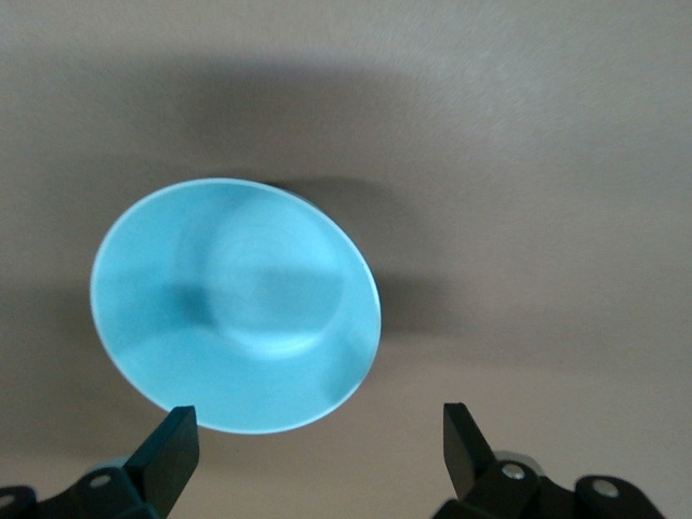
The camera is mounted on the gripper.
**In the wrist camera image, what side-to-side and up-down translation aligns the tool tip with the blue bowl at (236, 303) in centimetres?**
Shift 4.6 cm left and 3.2 cm up.

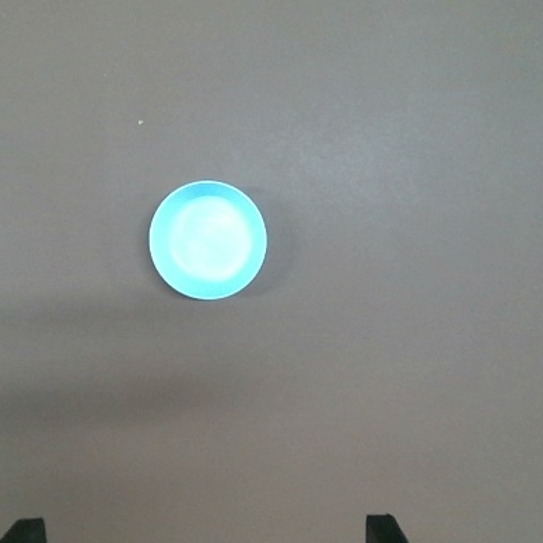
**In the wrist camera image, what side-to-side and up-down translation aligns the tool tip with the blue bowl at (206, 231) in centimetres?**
Shift 2.4 cm left and 11.4 cm up.

